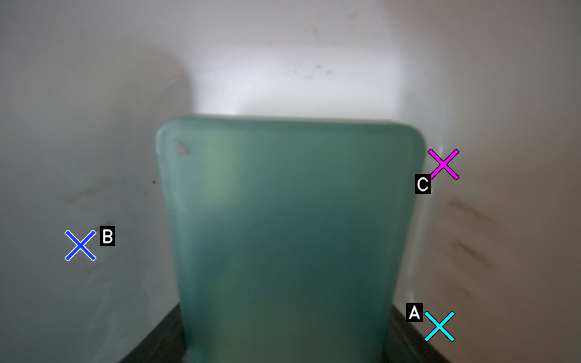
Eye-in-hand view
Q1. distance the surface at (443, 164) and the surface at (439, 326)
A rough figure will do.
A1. 6 centimetres

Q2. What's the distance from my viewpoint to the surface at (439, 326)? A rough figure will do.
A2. 9 centimetres

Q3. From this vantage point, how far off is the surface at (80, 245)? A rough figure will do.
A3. 8 centimetres

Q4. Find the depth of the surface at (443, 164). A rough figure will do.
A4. 8 centimetres

